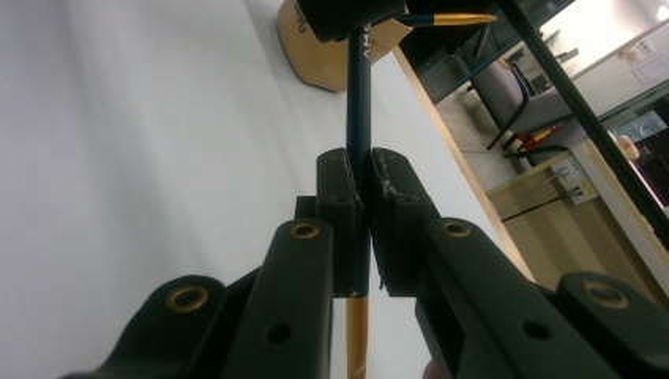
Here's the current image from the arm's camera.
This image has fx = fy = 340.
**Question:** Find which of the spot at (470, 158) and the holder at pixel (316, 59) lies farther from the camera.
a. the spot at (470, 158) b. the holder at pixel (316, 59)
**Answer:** a. the spot at (470, 158)

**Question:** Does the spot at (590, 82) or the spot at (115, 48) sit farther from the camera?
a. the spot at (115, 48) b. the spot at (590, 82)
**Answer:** b. the spot at (590, 82)

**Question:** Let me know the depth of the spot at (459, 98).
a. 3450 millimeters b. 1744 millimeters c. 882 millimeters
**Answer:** a. 3450 millimeters

